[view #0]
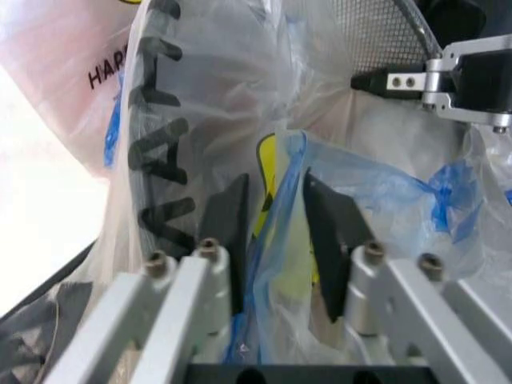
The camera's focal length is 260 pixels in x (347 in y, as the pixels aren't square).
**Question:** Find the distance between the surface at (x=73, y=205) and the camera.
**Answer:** 397 millimeters

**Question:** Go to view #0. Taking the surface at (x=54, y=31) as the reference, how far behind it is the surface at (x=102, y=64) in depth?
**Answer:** 43 millimeters

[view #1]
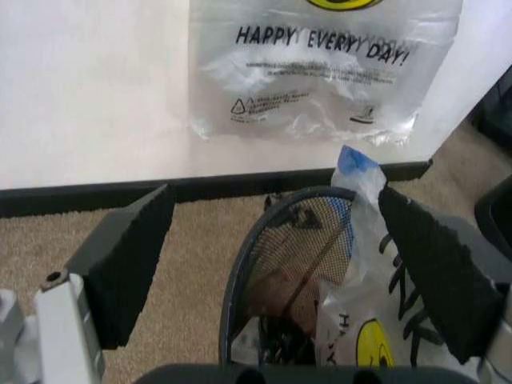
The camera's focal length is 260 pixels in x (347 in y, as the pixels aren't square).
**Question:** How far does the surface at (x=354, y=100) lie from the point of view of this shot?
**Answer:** 350 millimeters

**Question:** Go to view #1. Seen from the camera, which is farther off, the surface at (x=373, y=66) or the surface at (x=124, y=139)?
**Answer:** the surface at (x=124, y=139)

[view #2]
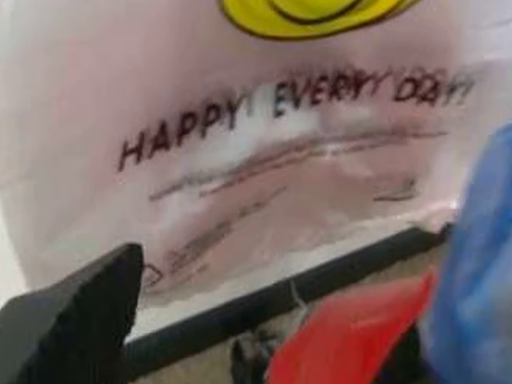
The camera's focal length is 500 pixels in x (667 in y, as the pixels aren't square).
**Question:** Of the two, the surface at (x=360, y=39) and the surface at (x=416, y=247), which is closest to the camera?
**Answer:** the surface at (x=360, y=39)

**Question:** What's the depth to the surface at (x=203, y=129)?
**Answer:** 265 millimeters

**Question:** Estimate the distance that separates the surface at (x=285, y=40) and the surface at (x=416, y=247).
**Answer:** 428 millimeters

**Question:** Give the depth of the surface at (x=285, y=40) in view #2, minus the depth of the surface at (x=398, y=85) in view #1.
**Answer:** -83 millimeters

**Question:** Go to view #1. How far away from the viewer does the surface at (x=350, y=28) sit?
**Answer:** 306 millimeters

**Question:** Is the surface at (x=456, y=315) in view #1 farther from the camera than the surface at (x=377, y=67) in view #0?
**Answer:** nope

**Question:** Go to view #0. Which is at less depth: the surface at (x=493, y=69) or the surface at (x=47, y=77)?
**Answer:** the surface at (x=493, y=69)

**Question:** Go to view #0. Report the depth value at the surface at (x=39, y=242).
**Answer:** 388 millimeters

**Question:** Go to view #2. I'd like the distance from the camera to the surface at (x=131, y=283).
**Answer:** 123 millimeters

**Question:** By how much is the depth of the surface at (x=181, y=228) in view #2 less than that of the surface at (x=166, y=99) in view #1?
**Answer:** 78 millimeters

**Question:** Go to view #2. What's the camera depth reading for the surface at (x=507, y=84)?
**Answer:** 323 millimeters

